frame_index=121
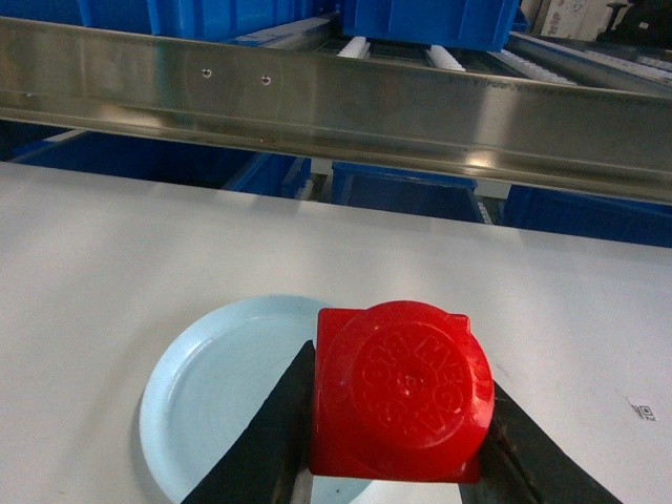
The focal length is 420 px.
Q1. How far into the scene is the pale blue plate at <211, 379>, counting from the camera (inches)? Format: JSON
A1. {"value_in": 12.7}

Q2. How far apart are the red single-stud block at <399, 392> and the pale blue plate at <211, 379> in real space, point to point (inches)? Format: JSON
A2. {"value_in": 11.3}

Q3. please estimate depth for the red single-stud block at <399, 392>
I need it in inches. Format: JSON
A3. {"value_in": 2.7}

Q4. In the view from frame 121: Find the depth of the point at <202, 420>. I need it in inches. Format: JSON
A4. {"value_in": 11.7}

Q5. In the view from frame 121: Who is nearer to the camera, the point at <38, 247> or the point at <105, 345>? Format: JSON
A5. {"value": "point at <105, 345>"}

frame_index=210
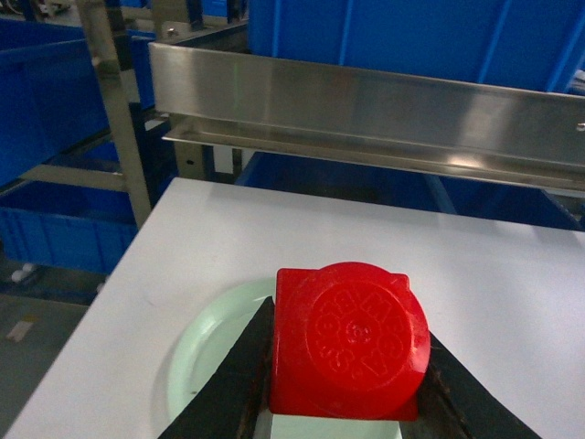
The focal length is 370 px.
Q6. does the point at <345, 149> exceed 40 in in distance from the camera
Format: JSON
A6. {"value": false}

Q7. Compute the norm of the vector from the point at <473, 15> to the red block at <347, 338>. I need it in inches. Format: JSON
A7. {"value_in": 14.3}

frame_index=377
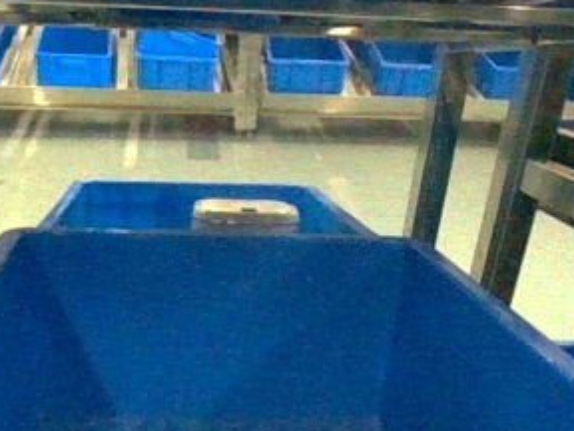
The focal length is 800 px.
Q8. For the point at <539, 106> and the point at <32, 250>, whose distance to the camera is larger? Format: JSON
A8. {"value": "point at <539, 106>"}

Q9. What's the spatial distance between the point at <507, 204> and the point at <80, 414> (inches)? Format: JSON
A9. {"value_in": 26.0}

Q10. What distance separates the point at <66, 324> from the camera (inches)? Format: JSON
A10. {"value_in": 26.3}

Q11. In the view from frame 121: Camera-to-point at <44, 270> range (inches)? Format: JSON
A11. {"value_in": 15.9}

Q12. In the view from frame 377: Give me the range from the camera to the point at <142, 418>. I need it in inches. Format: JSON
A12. {"value_in": 27.2}

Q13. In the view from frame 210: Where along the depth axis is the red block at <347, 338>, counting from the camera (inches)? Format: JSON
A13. {"value_in": 2.7}

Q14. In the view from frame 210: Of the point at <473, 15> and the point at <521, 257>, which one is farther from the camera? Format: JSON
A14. {"value": "point at <521, 257>"}

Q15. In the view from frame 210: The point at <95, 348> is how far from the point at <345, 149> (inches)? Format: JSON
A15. {"value_in": 12.4}

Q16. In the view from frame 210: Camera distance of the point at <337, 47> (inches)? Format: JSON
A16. {"value_in": 13.9}

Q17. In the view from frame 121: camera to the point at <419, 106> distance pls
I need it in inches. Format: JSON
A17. {"value_in": 15.6}

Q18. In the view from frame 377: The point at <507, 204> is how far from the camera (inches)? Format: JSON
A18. {"value_in": 43.4}

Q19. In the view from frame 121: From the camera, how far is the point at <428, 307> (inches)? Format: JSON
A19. {"value_in": 3.0}

